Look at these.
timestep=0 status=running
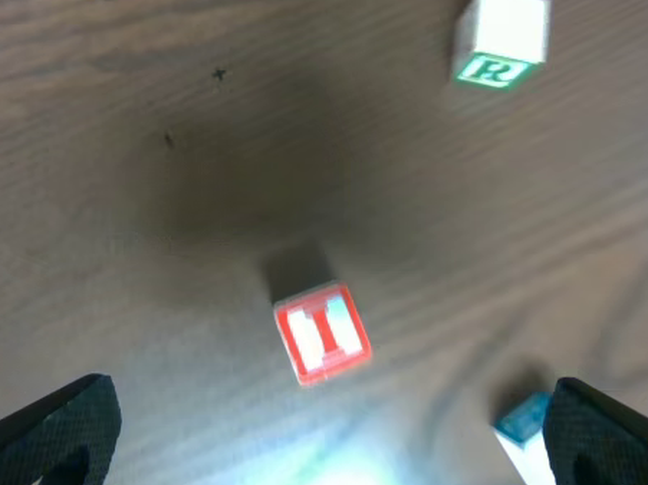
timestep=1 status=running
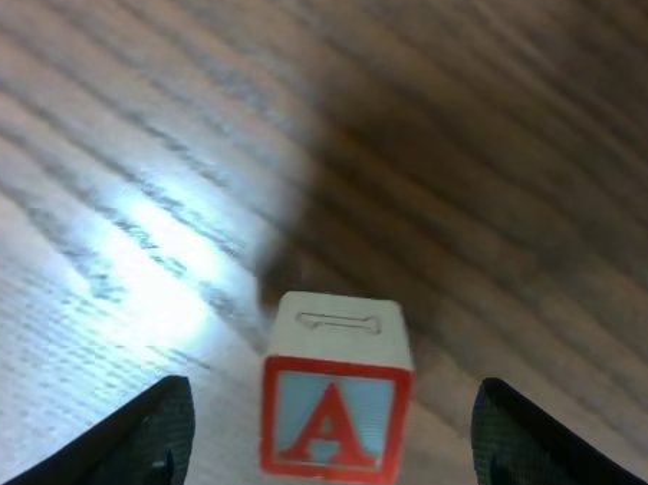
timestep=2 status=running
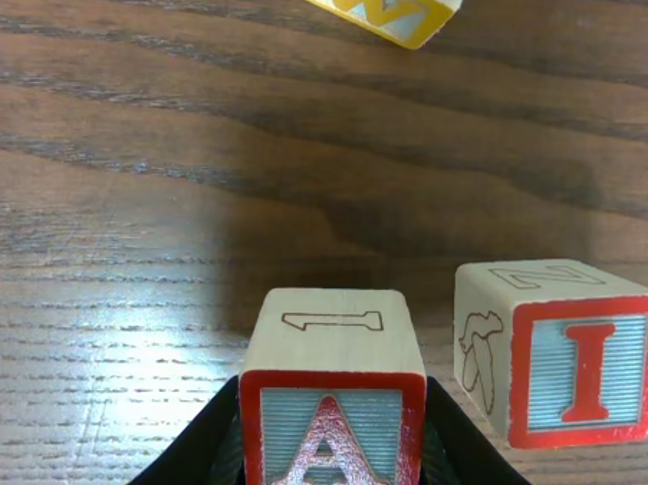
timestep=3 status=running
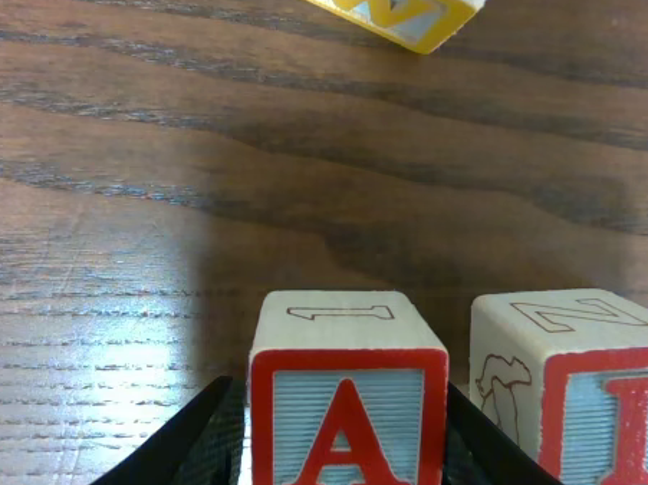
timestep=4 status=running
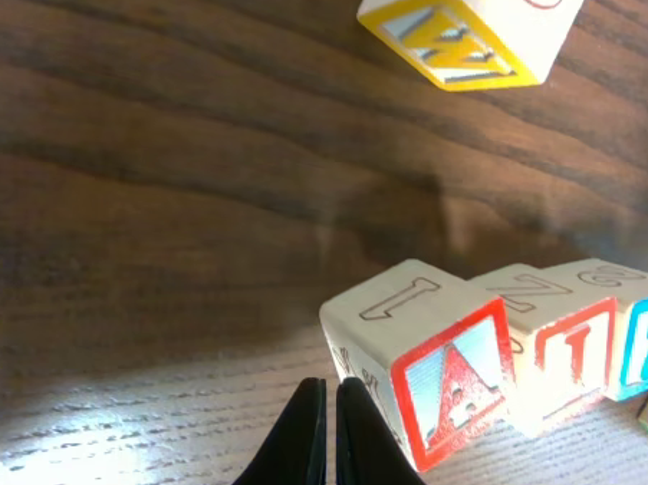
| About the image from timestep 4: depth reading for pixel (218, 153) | 9.3 cm. |
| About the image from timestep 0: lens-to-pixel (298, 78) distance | 21.2 cm. |
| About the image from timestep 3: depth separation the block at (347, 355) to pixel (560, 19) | 2.2 cm. |
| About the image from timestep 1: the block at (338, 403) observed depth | 9.3 cm. |
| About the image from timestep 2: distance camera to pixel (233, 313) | 11.1 cm. |
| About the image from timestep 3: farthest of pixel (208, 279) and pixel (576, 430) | Pixel (208, 279). |
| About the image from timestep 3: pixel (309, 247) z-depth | 9.6 cm. |
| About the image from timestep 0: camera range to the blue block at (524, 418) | 20.0 cm. |
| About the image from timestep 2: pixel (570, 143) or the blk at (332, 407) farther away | Pixel (570, 143). |
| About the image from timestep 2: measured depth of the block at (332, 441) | 7.6 cm. |
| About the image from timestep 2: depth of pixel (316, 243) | 10.9 cm. |
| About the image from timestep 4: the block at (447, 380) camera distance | 9.0 cm. |
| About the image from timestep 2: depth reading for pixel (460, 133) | 10.7 cm. |
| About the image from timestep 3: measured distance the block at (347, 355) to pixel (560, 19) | 7.8 cm. |
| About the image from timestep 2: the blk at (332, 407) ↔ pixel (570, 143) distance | 8.3 cm. |
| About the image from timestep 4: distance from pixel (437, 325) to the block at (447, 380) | 1.1 cm. |
